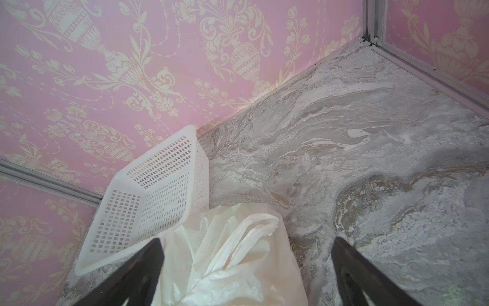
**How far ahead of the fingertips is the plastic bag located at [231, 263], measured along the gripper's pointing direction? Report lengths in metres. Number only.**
0.061

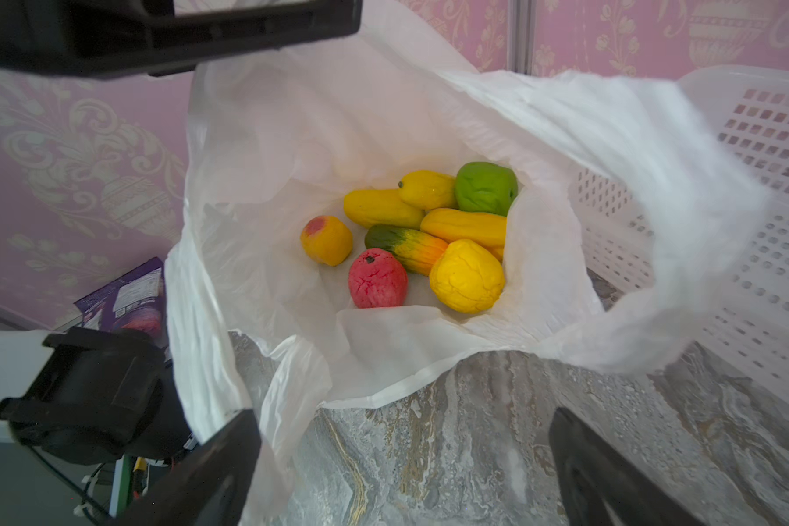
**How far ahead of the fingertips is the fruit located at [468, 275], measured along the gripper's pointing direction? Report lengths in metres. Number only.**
0.188

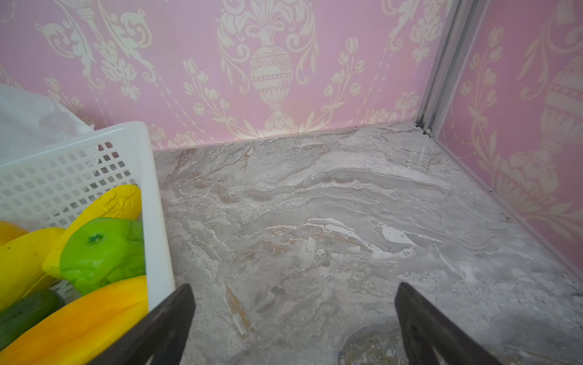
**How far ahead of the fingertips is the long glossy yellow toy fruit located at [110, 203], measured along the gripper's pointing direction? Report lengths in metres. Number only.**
0.129

